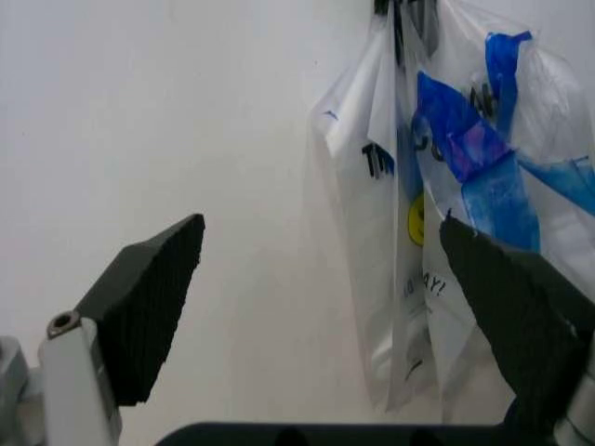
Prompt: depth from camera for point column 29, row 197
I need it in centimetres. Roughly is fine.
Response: Roughly 35 cm

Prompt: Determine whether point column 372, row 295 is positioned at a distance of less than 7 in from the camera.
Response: No

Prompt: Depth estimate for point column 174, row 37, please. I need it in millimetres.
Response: Roughly 358 mm

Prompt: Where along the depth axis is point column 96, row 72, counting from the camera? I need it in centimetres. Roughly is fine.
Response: Roughly 35 cm

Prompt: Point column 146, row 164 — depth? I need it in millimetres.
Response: Roughly 368 mm

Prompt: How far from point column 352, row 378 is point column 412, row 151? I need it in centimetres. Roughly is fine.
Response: Roughly 26 cm

